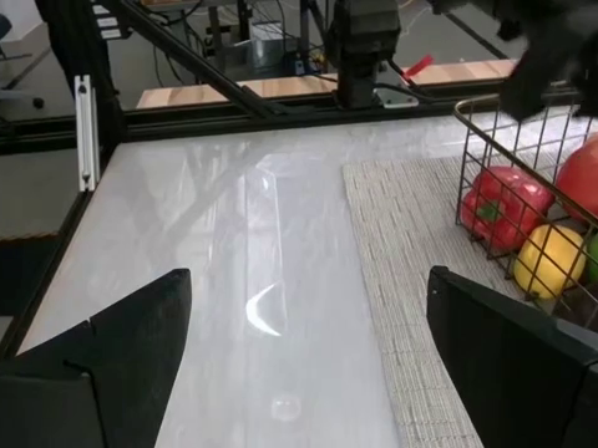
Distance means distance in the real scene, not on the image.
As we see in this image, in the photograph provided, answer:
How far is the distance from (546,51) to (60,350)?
8.89 inches

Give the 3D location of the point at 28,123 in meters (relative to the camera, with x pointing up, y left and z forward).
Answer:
(0.153, 0.414, 0.590)

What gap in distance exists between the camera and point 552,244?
13.29 inches

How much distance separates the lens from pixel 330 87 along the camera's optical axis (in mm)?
649

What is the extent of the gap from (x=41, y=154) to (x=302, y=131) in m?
0.426

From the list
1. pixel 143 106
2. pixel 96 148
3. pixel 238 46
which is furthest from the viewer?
pixel 238 46

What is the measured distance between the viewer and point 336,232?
430 millimetres

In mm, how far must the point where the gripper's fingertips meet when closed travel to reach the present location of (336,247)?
306

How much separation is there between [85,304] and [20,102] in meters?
2.872

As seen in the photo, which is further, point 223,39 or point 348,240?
point 223,39

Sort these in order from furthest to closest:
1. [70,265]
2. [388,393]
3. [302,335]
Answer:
[70,265] → [302,335] → [388,393]

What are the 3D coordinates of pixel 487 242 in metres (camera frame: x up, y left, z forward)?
(-0.017, -0.181, 0.396)

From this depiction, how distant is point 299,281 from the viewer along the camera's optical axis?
383mm

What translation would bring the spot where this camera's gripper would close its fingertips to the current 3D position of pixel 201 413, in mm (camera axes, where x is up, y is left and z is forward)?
(-123, 77, 185)

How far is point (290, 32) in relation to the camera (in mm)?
2681

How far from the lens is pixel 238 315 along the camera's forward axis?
0.357 m

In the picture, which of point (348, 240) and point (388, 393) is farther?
point (348, 240)

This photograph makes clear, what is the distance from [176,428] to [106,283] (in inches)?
6.63

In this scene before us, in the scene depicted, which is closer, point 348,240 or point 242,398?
point 242,398

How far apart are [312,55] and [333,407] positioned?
2.489 meters

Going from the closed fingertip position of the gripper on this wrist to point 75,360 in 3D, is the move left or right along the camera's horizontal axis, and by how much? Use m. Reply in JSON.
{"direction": "left", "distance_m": 0.038}

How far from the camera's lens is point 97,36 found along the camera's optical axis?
0.488 meters

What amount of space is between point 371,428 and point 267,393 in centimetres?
7.9

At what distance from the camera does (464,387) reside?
0.091 metres

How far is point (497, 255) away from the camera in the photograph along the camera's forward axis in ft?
1.292

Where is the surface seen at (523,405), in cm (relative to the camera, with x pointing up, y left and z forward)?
(-3.2, -4.0, 7.3)

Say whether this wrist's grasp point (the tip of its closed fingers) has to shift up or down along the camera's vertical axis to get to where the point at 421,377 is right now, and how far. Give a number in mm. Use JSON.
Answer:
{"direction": "down", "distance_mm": 98}
